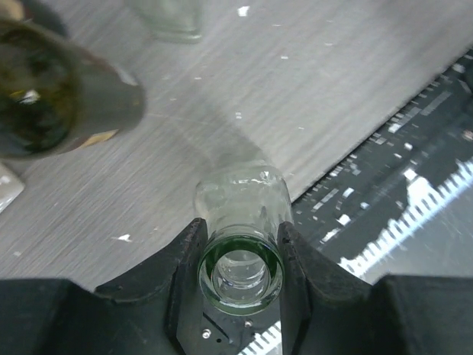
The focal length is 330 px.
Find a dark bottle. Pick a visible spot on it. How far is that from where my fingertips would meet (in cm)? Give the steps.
Where the fingertips would meet: at (239, 225), depth ≈ 14.9 cm
Dark bottle: at (62, 99), depth ≈ 16.6 cm
Forward = object depth - fingertip depth = 16.6 - 14.9 = 1.7 cm
Right of the fingertips ≈ -9.0 cm
Down from the fingertips ≈ -6.1 cm
Distance = √(forward² + right² + down²) = √(1.7² + (-9.0)² + (-6.1)²) = 11.0 cm
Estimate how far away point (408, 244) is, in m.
0.411
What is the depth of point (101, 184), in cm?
36.5
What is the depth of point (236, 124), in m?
0.364
